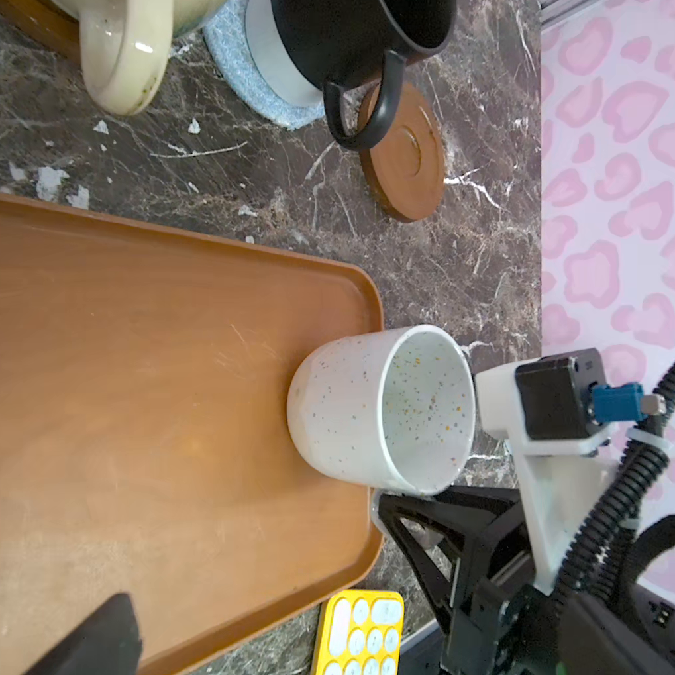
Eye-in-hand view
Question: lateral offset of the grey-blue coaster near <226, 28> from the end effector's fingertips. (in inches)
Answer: 2.6 inches left

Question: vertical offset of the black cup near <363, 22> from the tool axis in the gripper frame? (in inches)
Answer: 5.2 inches up

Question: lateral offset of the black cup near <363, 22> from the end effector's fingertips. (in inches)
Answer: 0.5 inches right

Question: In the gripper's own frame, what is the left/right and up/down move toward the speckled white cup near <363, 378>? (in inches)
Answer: 0.5 inches right / 1.1 inches down

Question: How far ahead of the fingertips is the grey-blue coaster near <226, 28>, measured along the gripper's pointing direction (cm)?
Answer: 26.4 centimeters

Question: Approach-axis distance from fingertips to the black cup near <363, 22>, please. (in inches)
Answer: 8.2 inches

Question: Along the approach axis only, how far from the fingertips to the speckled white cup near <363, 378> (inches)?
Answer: 6.1 inches

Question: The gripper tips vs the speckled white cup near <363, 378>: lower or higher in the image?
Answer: lower

